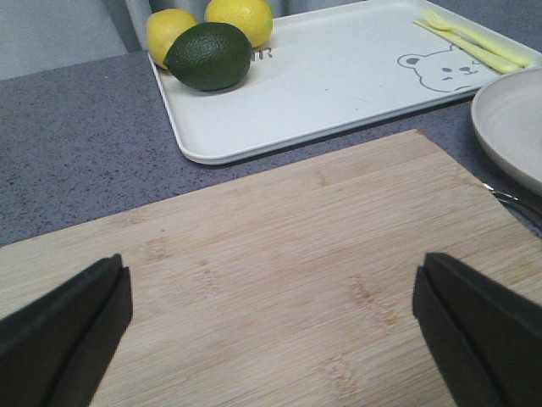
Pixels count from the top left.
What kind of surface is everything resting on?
Everything rests on a dark grey, speckled countertop or tabletop.
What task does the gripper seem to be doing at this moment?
The open gripper is over an empty wooden board holding nothing, so the exact task isn't clear.
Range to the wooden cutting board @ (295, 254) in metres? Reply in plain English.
About 0.251 meters from the camera.
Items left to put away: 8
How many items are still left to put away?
8 items
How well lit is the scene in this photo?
The scene is evenly and brightly lit, with objects easy to see.
